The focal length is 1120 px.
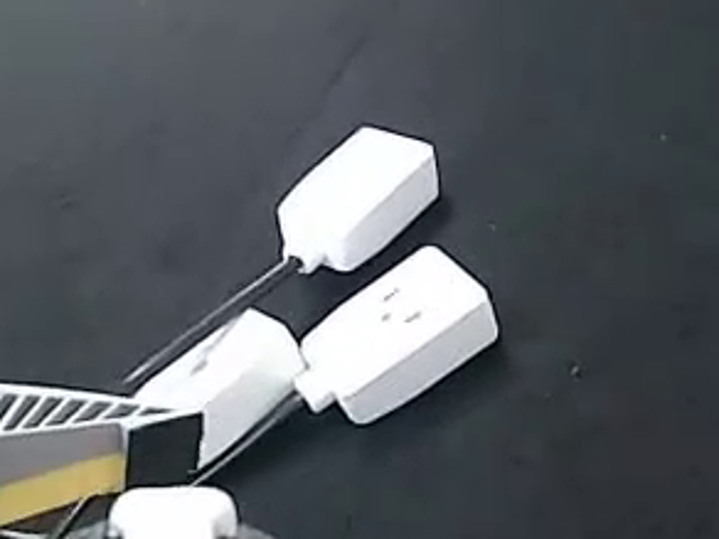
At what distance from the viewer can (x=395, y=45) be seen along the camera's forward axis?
0.412 metres

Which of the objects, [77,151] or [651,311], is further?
[77,151]

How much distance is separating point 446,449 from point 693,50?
153mm

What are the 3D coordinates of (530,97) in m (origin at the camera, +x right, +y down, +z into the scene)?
(0.054, -0.054, 0.374)

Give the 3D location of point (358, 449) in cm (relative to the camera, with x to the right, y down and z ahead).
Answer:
(0.0, 4.9, 30.4)

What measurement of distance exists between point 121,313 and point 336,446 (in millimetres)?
101

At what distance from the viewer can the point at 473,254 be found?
0.337 meters

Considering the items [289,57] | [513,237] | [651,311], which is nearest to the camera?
[651,311]

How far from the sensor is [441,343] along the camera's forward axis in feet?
0.997

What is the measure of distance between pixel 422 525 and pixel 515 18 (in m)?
0.194

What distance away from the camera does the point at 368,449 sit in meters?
0.303

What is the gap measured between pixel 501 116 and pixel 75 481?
8.90 inches

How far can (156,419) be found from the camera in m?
0.191

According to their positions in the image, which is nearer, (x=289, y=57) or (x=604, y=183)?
(x=604, y=183)

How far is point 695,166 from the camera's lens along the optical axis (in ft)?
1.097

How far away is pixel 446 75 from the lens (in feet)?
1.291

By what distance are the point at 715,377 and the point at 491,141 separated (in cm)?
11.3

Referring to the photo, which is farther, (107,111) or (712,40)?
(107,111)

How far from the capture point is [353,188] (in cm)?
34.0

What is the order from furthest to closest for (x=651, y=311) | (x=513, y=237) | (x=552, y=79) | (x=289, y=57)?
(x=289, y=57)
(x=552, y=79)
(x=513, y=237)
(x=651, y=311)

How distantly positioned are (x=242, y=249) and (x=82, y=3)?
7.52 inches

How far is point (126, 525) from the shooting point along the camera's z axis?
0.404 feet

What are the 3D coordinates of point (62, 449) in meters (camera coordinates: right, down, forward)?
(-0.050, 0.030, 0.182)
